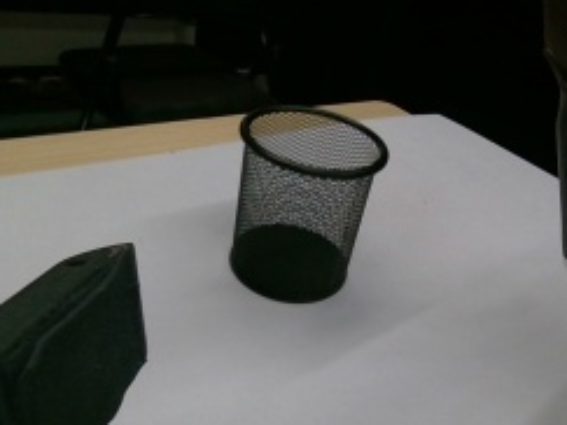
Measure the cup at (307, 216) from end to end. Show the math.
Real span ~ 12.9 cm
Edge pixels: (301, 303), (316, 110)
Apparent span = sqrt((316 - 301)**2 + (303 - 110)**2) = 194 px
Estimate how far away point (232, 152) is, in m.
0.477
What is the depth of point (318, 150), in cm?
34.8
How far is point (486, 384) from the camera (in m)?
0.312
